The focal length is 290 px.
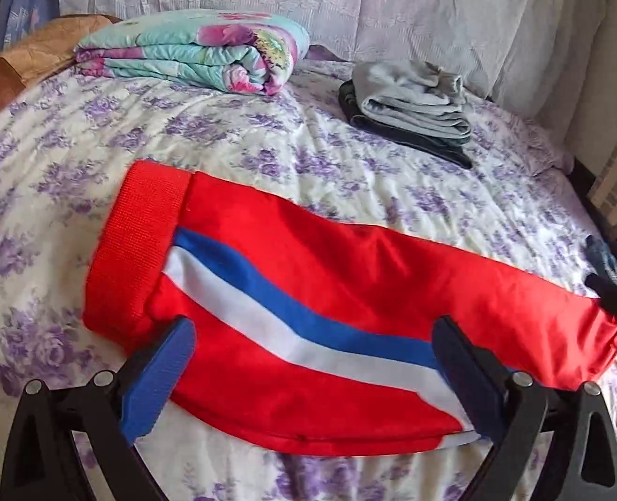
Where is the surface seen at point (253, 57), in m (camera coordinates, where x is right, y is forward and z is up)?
(-0.088, 0.375, 0.301)

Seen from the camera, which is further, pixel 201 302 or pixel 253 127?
pixel 253 127

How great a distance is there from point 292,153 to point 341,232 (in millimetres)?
156

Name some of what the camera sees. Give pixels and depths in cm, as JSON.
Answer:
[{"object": "red pants", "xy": [315, 287], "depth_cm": 17.7}]

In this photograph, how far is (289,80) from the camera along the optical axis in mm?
556

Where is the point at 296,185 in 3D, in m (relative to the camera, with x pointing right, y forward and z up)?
(-0.012, 0.282, 0.064)

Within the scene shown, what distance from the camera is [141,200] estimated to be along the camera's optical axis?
4.77 inches

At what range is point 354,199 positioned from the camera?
29.5 centimetres

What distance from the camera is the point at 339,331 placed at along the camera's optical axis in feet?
0.559

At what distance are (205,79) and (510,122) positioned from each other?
906mm

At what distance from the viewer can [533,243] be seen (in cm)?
37.4

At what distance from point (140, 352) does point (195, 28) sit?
1.633 ft

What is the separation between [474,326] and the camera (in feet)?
0.650

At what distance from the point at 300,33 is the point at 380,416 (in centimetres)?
77.8

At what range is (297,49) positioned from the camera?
511 mm

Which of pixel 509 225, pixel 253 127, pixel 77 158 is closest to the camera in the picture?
pixel 77 158

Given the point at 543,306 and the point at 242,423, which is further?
the point at 543,306

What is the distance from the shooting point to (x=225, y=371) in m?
0.119
